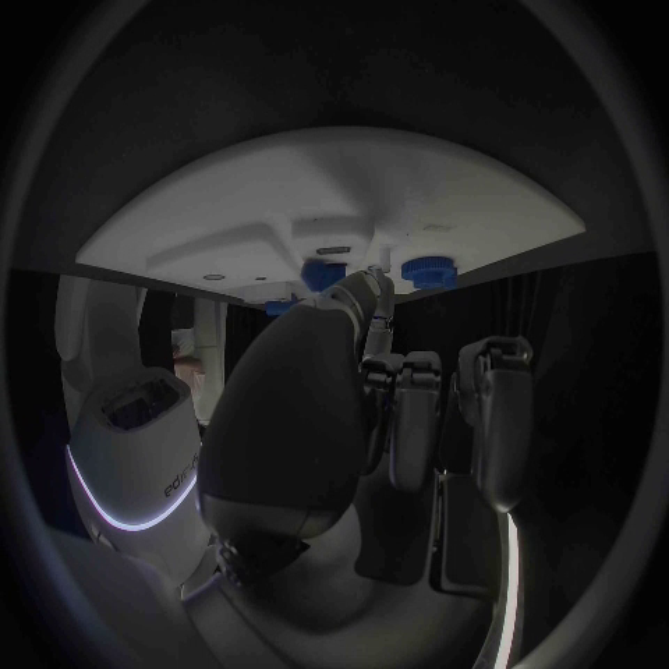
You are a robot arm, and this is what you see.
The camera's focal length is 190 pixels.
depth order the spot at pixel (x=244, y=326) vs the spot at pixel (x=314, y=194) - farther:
the spot at pixel (x=244, y=326)
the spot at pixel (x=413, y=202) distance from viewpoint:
9.0 cm
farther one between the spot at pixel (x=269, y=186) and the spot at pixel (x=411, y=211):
the spot at pixel (x=411, y=211)
